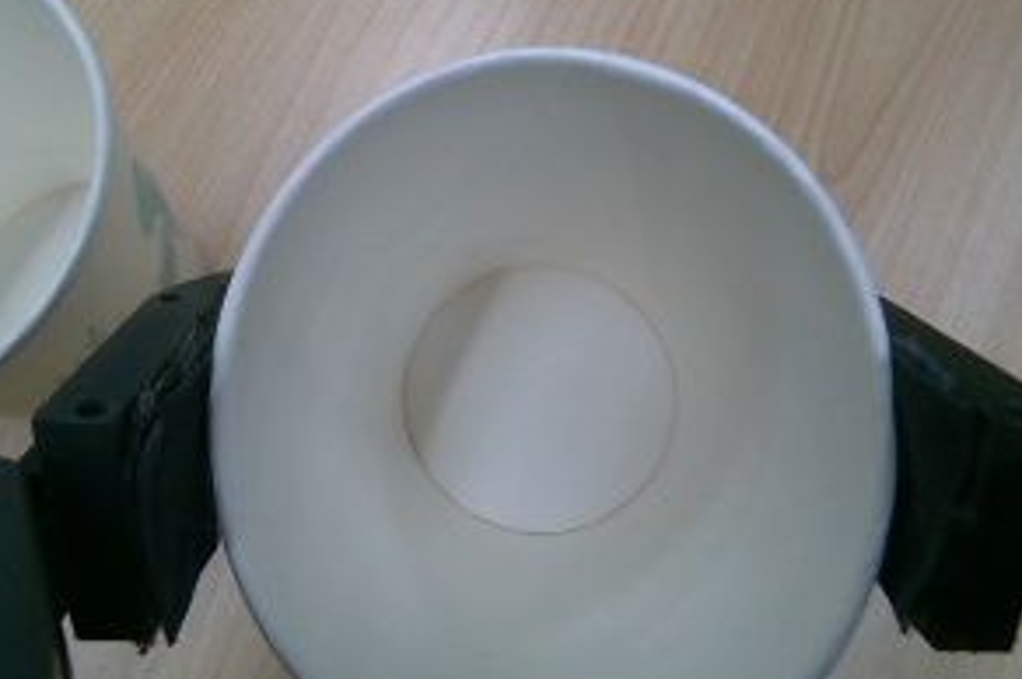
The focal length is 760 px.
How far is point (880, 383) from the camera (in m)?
0.08
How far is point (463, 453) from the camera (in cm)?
13.7
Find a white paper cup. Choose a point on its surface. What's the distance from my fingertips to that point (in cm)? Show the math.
Where the fingertips would meet: pixel (495, 362), depth ≈ 11.4 cm
White paper cup: pixel (551, 407), depth ≈ 13.5 cm
Forward = object depth - fingertip depth = 13.5 - 11.4 = 2.1 cm
Right of the fingertips ≈ 1.2 cm
Down from the fingertips ≈ 1.0 cm
Distance = √(forward² + right² + down²) = √(2.1² + 1.2² + 1.0²) = 2.6 cm
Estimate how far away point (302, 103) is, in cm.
18.6
